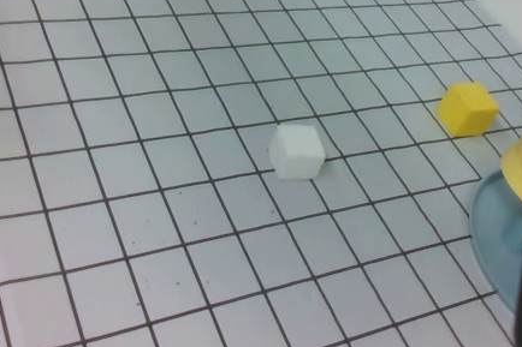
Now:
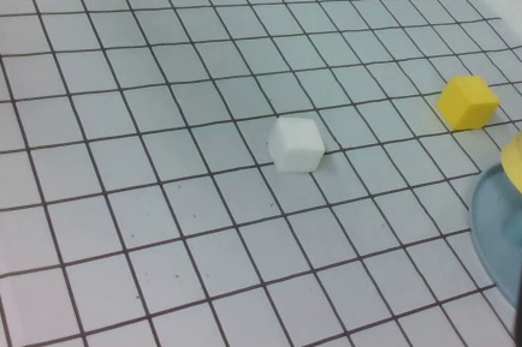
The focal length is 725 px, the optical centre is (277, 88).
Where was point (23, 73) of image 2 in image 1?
[25, 81]
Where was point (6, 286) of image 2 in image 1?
[7, 293]
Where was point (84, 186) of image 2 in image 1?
[85, 193]
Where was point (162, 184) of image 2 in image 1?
[163, 191]
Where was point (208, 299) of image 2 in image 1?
[209, 306]
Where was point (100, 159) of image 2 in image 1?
[101, 166]
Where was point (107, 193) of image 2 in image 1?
[108, 200]
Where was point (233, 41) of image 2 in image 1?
[234, 48]
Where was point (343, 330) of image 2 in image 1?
[343, 337]
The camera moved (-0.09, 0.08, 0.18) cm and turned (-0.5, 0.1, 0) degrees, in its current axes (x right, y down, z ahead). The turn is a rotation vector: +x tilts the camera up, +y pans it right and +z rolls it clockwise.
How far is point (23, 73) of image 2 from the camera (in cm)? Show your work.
In image 1: (25, 81)
Lens distortion: small
Corrected for the turn = (25, 81) rotated by (0.5, -0.1, 0) degrees = (24, 75)
Shift in y = 75 - 73 = 2 px, too small to triangulate
Depth by eye ~ 54.1 cm
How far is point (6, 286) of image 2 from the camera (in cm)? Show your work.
In image 1: (7, 293)
Lens distortion: small
Corrected for the turn = (7, 293) rotated by (0.5, -0.1, 0) degrees = (6, 286)
Shift in x = 6 - 6 = 0 px, too small to triangulate
Depth by eye ~ 42.1 cm
